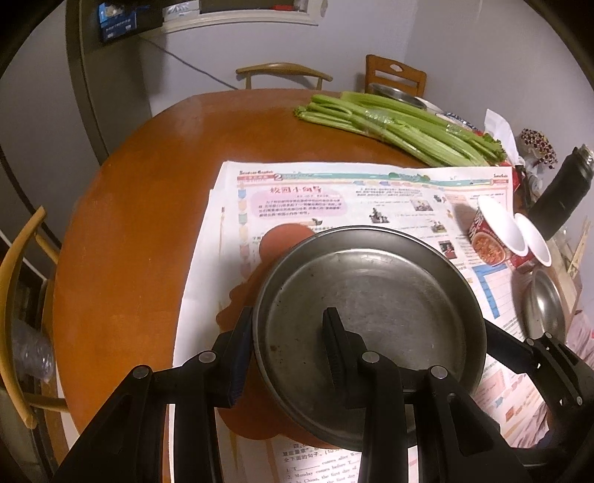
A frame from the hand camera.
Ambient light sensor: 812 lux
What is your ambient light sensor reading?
812 lux

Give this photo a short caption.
Metal plate and green stalks on a wooden table

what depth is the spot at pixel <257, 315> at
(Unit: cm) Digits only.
11.0

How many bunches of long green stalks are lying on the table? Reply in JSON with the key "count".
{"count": 1}

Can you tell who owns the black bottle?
No, the photo can't show that.

